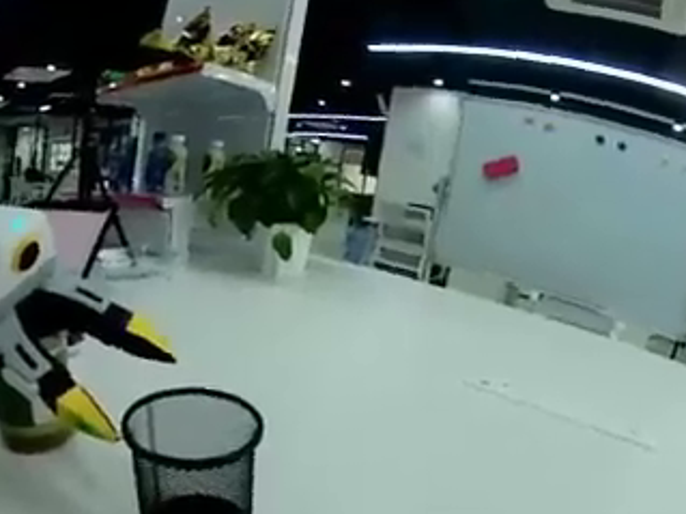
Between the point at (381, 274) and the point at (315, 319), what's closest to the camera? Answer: The point at (315, 319)
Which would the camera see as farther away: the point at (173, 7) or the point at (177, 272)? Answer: The point at (173, 7)
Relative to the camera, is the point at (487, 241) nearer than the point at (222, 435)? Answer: No
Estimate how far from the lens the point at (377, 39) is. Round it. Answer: Approx. 4.4 metres
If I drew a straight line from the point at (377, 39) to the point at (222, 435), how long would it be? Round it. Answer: Approx. 4.8 metres
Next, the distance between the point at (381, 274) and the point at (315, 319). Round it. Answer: Approx. 0.5 metres
